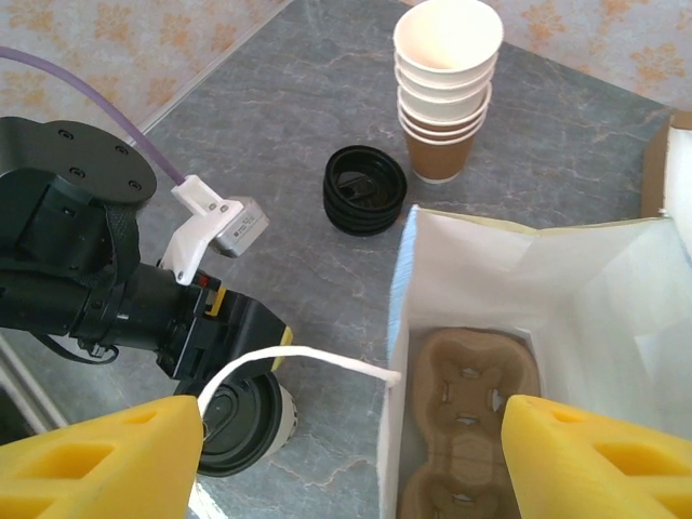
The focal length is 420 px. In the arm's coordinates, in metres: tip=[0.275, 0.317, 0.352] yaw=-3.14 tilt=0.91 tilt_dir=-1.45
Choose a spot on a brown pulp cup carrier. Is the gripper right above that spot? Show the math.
Brown pulp cup carrier: at (469, 370)
Where the gripper would land: (402, 448)
Error right in the picture ≈ 0.065 m
Error up in the picture ≈ 0.065 m
Picture right, in the arm's axes = (cos(yaw), sin(yaw)) = (cos(-3.14), sin(-3.14)) = (-1.000, -0.002)
Picture up, in the arm's axes = (-sin(yaw), cos(yaw)) = (0.002, -1.000)
Move = error right · picture right + error up · picture up = 0.065 · (-1.000, -0.002) + 0.065 · (0.002, -1.000) = (-0.065, -0.065) m
Goal = tip + move = (0.275, 0.317) + (-0.065, -0.065) = (0.210, 0.252) m
Length of the move = √((-0.065)² + (-0.065)²) = 0.092 m
Lined up (within 0.02 m)? 0.092 ≥ 0.02, so no
